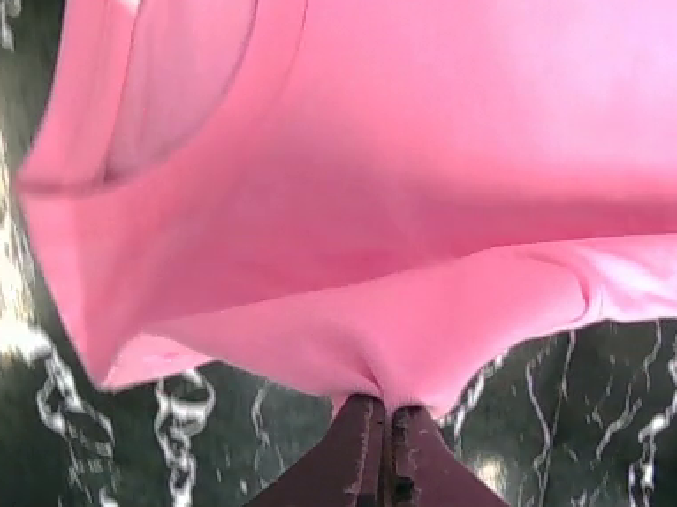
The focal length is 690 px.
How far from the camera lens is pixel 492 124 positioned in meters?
0.310

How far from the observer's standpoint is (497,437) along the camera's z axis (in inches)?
14.84

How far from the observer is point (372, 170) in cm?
30.4

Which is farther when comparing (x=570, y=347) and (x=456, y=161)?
(x=570, y=347)

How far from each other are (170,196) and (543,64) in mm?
171

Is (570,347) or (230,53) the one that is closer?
(230,53)

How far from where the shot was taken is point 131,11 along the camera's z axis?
0.261m

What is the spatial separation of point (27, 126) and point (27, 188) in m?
0.023

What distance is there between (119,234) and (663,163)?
26.0 centimetres

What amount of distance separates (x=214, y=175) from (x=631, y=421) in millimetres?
288

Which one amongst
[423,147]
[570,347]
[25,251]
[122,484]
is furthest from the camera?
[570,347]

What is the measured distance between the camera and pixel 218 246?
11.70 inches

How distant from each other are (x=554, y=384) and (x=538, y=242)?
0.101m

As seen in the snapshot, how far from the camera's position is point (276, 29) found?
0.274 metres

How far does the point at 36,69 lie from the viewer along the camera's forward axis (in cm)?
26.4

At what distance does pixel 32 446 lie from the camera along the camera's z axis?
0.313m

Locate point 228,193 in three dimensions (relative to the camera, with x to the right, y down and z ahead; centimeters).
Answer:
(-4.5, -2.4, 29.4)

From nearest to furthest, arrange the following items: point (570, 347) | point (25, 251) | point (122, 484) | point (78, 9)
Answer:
1. point (78, 9)
2. point (25, 251)
3. point (122, 484)
4. point (570, 347)

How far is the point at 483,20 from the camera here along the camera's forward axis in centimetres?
29.2

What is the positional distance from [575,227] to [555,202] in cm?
1.8

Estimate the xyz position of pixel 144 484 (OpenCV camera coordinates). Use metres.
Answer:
(-0.094, 0.112, 0.333)

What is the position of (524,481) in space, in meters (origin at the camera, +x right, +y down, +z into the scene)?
(0.024, 0.030, 0.087)

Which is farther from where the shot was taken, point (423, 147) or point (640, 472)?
point (640, 472)
